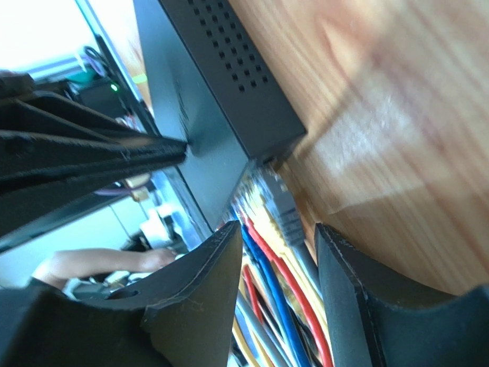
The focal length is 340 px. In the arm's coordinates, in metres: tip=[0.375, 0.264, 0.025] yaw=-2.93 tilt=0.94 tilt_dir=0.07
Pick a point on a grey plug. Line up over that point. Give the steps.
Grey plug: pixel (283, 207)
Where the gripper would land: (290, 224)
Error right in the image ≈ -0.004 m
Error up in the image ≈ 0.008 m
Image right, in the arm's axes = (cos(yaw), sin(yaw)) = (cos(-2.93), sin(-2.93)) = (-0.978, -0.210)
Image up, in the arm's axes = (-sin(yaw), cos(yaw)) = (0.210, -0.978)
Move = error right × image right + error up × image up = -0.004 × (-0.978, -0.210) + 0.008 × (0.210, -0.978) = (0.006, -0.007) m
New position = tip + move = (0.375, 0.264) + (0.006, -0.007) = (0.381, 0.257) m
Length of the move = √(0.006² + (-0.007)²) = 0.009 m
Already lined up (within 0.02 m)? 0.009 < 0.02, so yes
